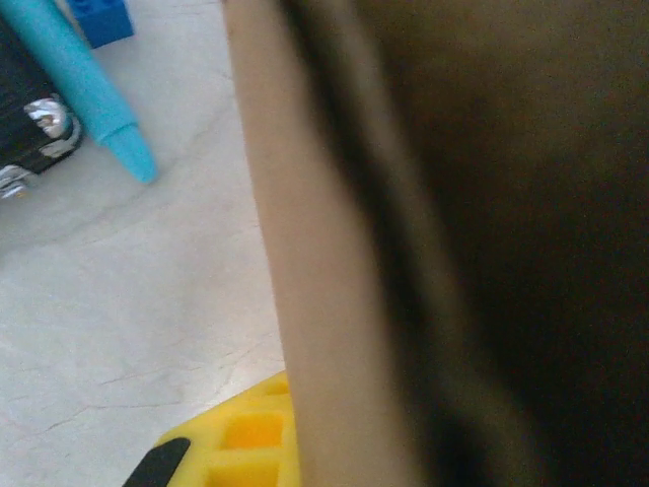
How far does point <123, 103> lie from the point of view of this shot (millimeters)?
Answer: 261
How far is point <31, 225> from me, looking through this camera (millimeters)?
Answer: 265
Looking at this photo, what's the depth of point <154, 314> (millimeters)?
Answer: 286
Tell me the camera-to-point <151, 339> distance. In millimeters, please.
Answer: 285
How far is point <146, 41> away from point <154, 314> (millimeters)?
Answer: 199
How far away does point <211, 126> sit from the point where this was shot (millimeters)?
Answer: 300
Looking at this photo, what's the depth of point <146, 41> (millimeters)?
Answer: 288
